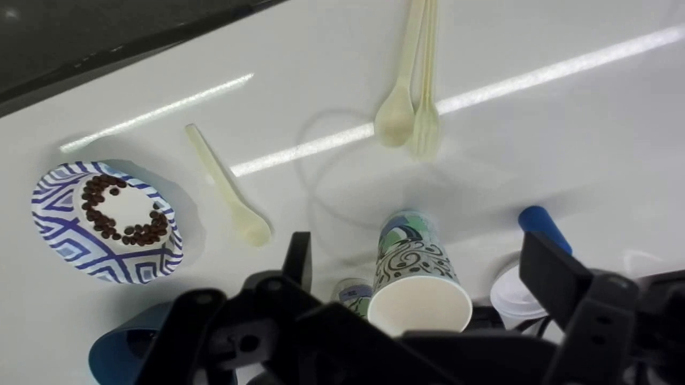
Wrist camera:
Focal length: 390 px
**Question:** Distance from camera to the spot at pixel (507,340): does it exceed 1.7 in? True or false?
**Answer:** True

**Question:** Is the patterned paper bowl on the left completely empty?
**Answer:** No, it holds brown beans.

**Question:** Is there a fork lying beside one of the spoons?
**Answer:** Yes, a pale fork lies right next to a spoon near the top of the photo.

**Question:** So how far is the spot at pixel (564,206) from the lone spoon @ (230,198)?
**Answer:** 13.6 in

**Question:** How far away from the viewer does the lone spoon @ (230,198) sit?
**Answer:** 16.1 in

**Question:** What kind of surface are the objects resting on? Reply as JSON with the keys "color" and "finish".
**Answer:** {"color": "white", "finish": "glossy"}

